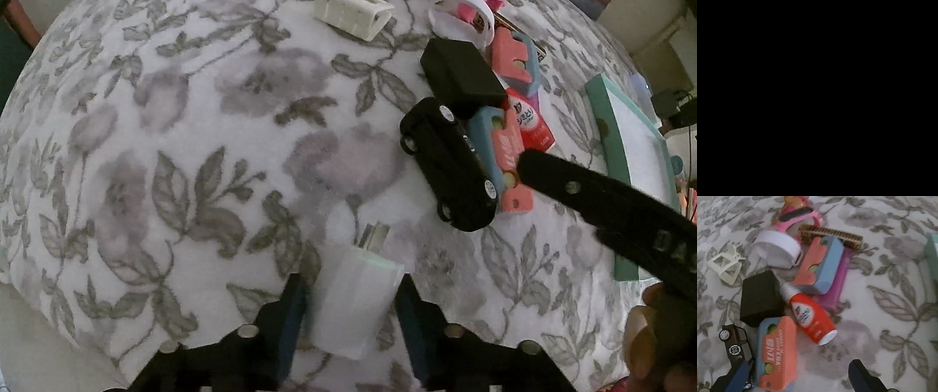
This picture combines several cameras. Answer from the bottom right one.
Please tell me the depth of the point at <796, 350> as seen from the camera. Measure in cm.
14.0cm
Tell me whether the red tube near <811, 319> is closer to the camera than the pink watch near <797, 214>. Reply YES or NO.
YES
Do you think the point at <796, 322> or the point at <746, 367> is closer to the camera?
the point at <746, 367>
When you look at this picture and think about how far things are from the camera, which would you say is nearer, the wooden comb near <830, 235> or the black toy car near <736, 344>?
the black toy car
